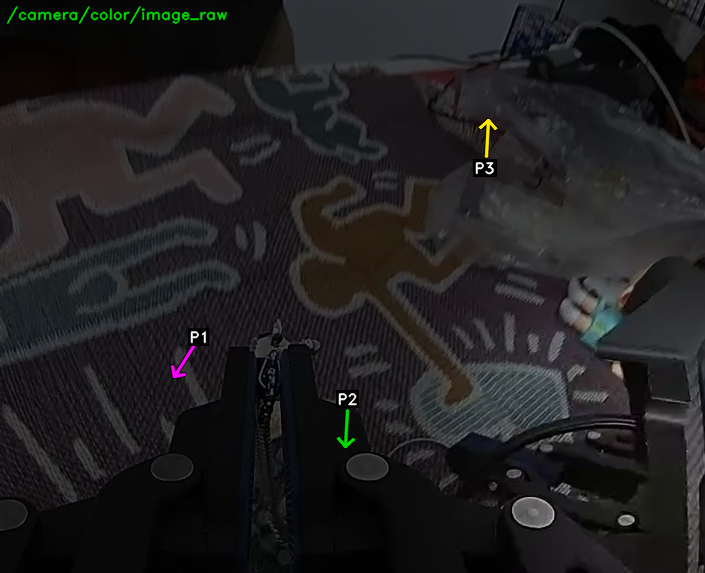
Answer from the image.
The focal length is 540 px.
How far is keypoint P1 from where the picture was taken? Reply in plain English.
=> From the lens, keypoint P1 is about 10.4 inches away.
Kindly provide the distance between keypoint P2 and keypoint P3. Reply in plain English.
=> Keypoint P2 and keypoint P3 are 15.0 inches apart.
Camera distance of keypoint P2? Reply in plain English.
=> Keypoint P2 lies at roughly 3.8 inches from the camera.
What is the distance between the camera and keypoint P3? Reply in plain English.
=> The distance between the lens and keypoint P3 is 16.5 inches.
